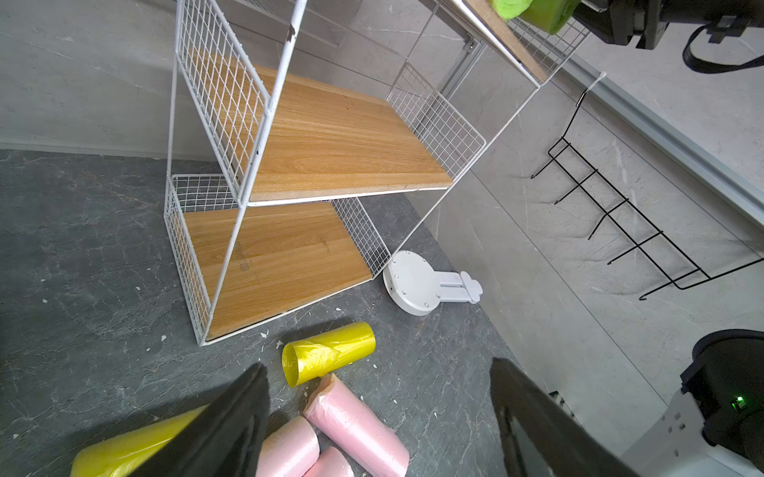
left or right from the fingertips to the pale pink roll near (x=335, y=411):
left
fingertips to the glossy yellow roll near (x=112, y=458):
27.7 centimetres
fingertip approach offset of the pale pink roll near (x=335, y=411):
13.4 centimetres
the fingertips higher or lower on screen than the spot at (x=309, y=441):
higher
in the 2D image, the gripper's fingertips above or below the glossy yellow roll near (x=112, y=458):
above
